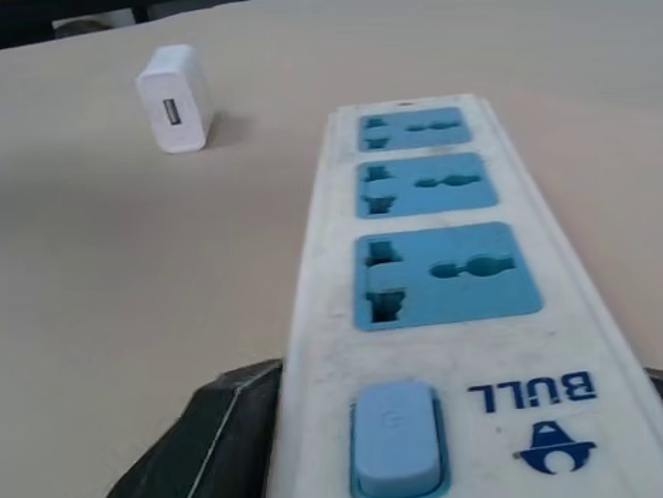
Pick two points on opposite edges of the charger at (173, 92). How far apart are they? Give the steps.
Physical span ≈ 5.6 cm
Opposite edges: (160, 49), (191, 152)
Span in the image = √((191 − 160)² + (152 − 49)²) = 108 px
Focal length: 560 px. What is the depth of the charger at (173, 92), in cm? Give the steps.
Distance from the camera = focal length × physical span / span in the image = 560 × 5.6 / 108 = 29.0 cm
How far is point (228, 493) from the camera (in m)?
0.066
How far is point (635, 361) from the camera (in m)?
0.082
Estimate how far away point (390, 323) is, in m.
0.092
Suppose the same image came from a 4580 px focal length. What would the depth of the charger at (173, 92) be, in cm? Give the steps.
Distance from the camera = focal length × physical span / span in the image = 4580 × 5.6 / 108 = 237.5 cm
